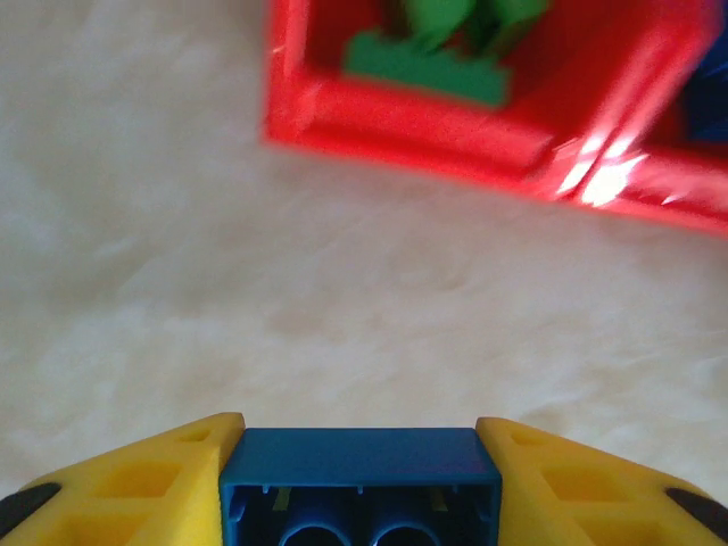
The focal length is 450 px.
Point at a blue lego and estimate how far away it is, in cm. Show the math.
Location: (297, 486)
Endpoints: (220, 487), (501, 487)
Apparent size = 501 - 220 = 281 px
Real size ≈ 4.7 cm
Depth = focal length * real size / apparent size = 450 * 4.7 / 281 = 7.5 cm
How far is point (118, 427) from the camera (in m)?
0.169
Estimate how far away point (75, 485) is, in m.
0.064
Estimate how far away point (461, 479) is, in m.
0.072
